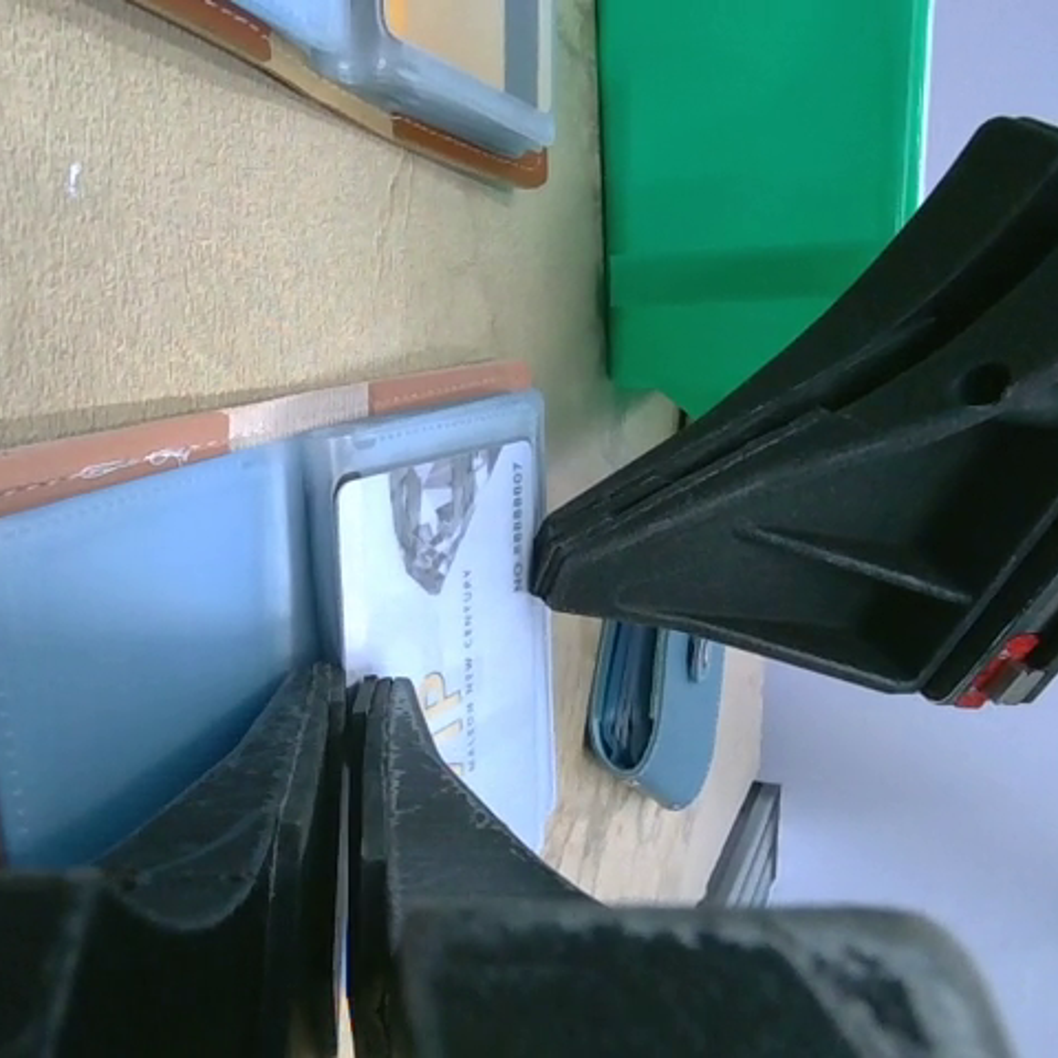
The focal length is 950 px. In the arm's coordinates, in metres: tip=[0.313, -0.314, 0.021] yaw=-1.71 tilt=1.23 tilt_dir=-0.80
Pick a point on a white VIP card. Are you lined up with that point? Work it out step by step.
White VIP card: pixel (439, 607)
Where the gripper would land if it went straight down: (289, 685)
Error right in the image ~ 0.019 m
Error up in the image ~ 0.012 m
Image right, in the arm's axes = (cos(yaw), sin(yaw)) = (cos(-1.71), sin(-1.71)) = (-0.139, -0.990)
Image up, in the arm's axes = (-sin(yaw), cos(yaw)) = (0.990, -0.139)
Move = error right * image right + error up * image up = 0.019 * (-0.139, -0.990) + 0.012 * (0.990, -0.139) = (0.009, -0.020) m
New position = tip + move = (0.313, -0.314) + (0.009, -0.020) = (0.322, -0.334) m
Distance to move = sqrt(0.009**2 + (-0.020)**2) = 0.022 m
Lined up (within 0.02 m)? 0.022 >= 0.02, so no
